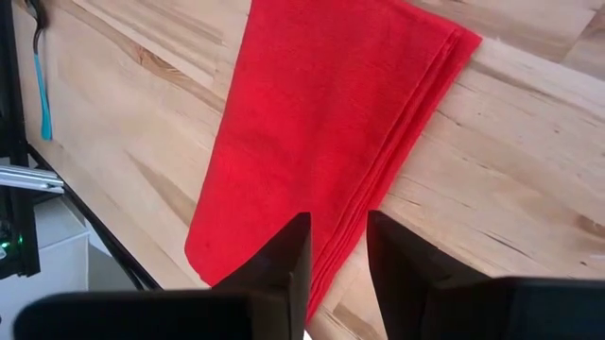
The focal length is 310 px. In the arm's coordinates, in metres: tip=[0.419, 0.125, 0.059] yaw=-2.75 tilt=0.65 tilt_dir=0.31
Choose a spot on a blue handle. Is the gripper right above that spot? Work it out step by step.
Blue handle: pixel (47, 127)
Where the gripper would land: (396, 181)
Offset right in the image ≈ -0.438 m
Offset up in the image ≈ -0.014 m, ignoring height (the point only appears above the landing spot because of the viewpoint)
Image right, in the arm's axes = (cos(yaw), sin(yaw)) = (cos(-2.75), sin(-2.75)) = (-0.924, -0.382)
Image up, in the arm's axes = (-sin(yaw), cos(yaw)) = (0.382, -0.924)
Move = offset right · image right + offset up · image up = -0.438 · (-0.924, -0.382) + (-0.014) · (0.382, -0.924) = (0.399, 0.180) m
Target = tip + move = (0.419, 0.125) + (0.399, 0.180) = (0.818, 0.305) m
Length of the move = √(0.399² + 0.180²) = 0.438 m
Lined up (within 0.02 m)? 0.438 ≥ 0.02, so no
